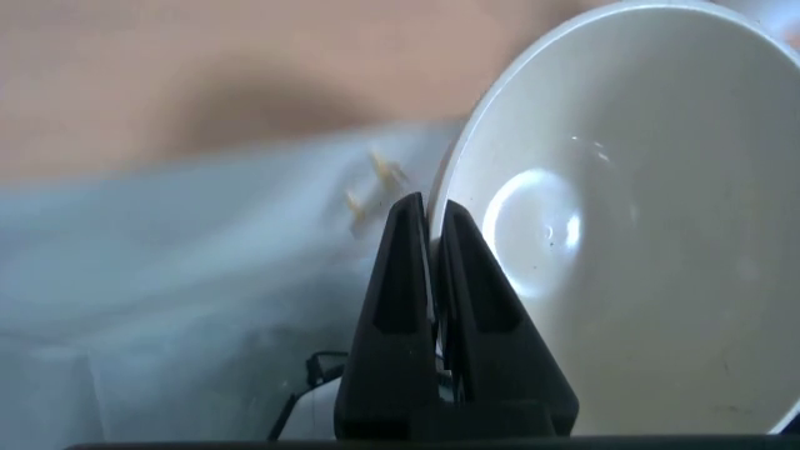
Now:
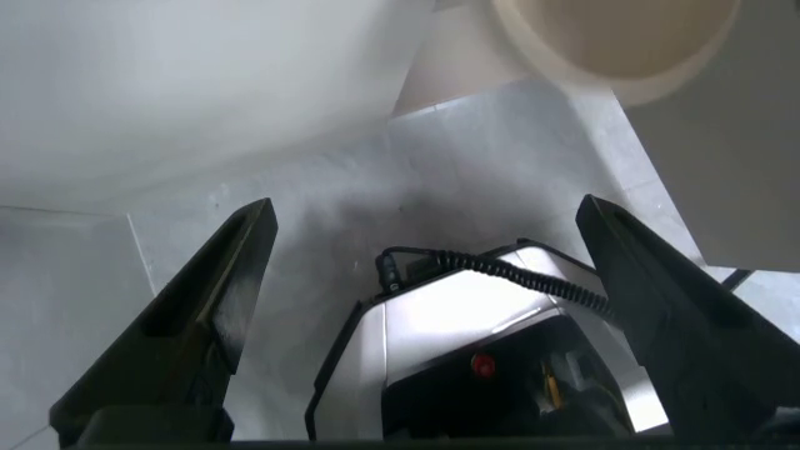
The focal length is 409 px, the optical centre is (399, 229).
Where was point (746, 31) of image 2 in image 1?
hidden
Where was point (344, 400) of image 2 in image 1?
out of view
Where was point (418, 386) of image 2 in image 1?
out of view
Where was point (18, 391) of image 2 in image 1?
out of view
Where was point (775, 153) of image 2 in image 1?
hidden
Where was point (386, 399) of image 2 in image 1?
out of view
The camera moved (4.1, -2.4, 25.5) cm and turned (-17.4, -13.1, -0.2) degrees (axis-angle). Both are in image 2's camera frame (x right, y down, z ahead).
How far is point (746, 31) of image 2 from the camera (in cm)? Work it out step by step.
Same point in image 1: hidden, so can't triangulate
Depth ≈ 42.4 cm
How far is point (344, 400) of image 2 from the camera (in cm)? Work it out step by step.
Same point in image 1: out of view, so can't triangulate
Depth ≈ 48.1 cm
